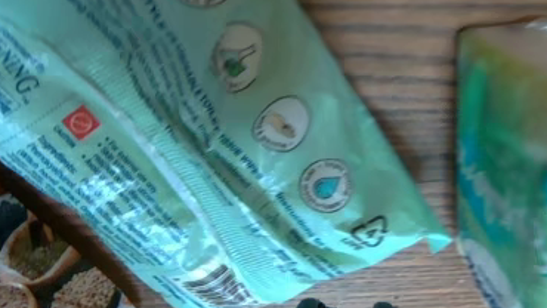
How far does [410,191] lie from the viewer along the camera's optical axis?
125mm

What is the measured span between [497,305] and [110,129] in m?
0.102

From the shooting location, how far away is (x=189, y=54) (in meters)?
0.095

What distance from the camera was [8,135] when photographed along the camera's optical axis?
0.101m

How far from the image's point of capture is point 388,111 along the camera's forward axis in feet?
0.406

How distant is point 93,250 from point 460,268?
0.115 m

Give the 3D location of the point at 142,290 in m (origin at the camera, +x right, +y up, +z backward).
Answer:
(-0.041, -0.044, -0.160)

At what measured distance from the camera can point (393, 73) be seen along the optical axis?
118mm

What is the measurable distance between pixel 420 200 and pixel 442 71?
3.5 cm

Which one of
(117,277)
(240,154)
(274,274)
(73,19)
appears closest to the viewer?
(73,19)

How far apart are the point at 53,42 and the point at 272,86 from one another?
0.132ft

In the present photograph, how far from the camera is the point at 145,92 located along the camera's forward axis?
3.81 inches

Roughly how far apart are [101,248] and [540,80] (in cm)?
12.7

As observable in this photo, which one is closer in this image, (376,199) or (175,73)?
(175,73)

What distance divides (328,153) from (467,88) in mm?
37

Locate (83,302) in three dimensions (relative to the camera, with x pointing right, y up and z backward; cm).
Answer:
(-5.2, -4.2, -14.4)

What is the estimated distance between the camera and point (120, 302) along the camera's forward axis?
0.152 metres

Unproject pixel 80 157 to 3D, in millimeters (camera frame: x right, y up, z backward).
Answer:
(-38, -1, -104)

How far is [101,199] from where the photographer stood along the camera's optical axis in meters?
0.111

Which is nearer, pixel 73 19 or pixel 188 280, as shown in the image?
pixel 73 19

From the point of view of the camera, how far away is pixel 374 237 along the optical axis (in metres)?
0.124

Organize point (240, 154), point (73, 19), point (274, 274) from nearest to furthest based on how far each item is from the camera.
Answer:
point (73, 19) < point (240, 154) < point (274, 274)
